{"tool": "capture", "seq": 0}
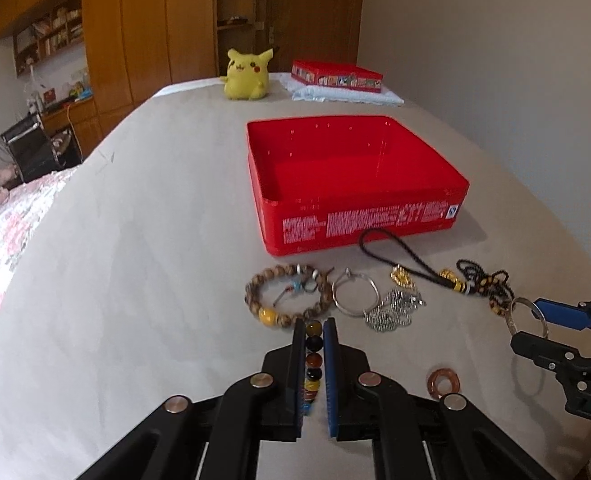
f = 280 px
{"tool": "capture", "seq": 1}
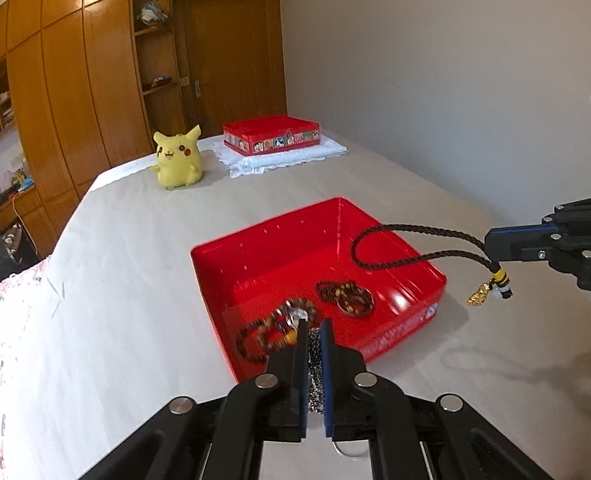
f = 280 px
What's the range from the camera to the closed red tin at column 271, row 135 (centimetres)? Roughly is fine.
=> 74cm
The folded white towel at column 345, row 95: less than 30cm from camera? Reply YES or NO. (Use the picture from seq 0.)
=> NO
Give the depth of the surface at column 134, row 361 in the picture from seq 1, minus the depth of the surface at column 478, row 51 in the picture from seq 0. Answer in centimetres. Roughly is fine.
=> -62cm
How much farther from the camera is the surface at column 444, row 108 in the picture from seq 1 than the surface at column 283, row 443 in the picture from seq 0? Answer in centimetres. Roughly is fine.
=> 86cm
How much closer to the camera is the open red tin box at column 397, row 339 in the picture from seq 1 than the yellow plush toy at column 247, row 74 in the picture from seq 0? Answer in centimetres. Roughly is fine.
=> 37cm
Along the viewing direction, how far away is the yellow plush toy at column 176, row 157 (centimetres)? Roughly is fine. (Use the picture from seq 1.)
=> 62cm
